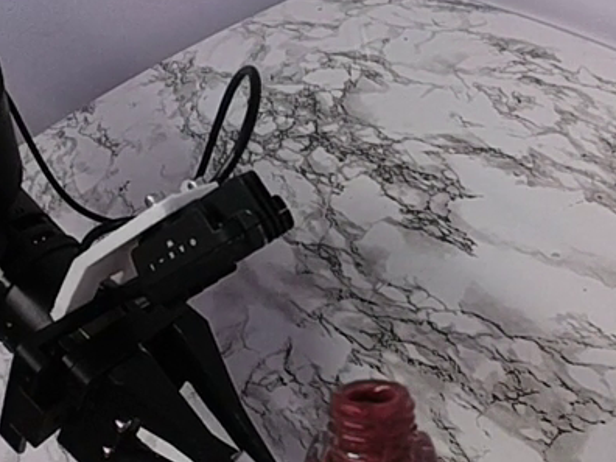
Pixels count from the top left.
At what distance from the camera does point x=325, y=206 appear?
16.4 in
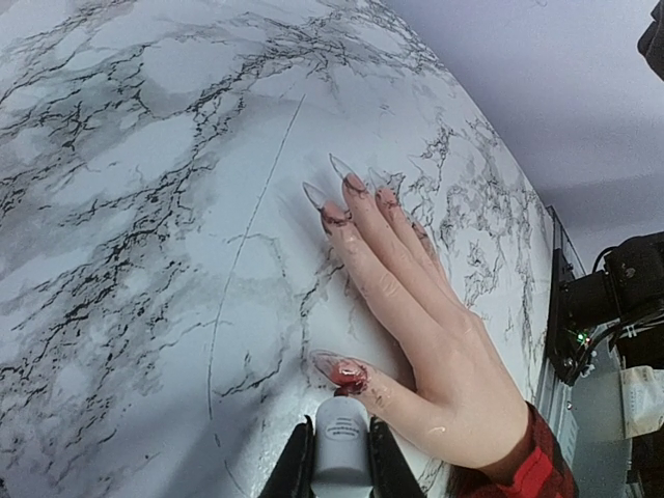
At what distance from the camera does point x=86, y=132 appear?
4.4 in
